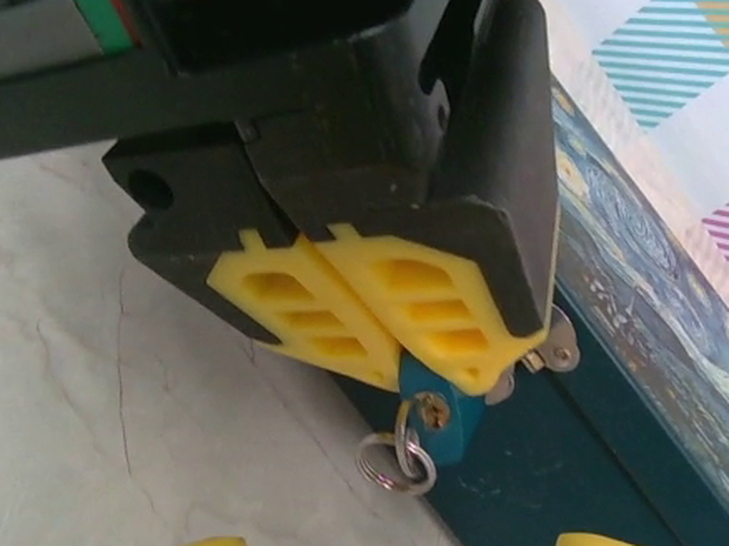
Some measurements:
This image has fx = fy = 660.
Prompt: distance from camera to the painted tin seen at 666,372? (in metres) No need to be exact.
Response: Roughly 0.17 metres.

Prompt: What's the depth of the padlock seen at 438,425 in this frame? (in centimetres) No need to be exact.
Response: It's 13 centimetres away.

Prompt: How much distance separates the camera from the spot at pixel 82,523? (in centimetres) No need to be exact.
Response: Roughly 15 centimetres from the viewpoint.

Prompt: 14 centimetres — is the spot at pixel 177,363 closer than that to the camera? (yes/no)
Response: No.

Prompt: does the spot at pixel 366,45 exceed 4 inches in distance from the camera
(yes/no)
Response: No.

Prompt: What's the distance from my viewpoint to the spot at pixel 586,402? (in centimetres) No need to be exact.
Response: Its depth is about 16 centimetres.

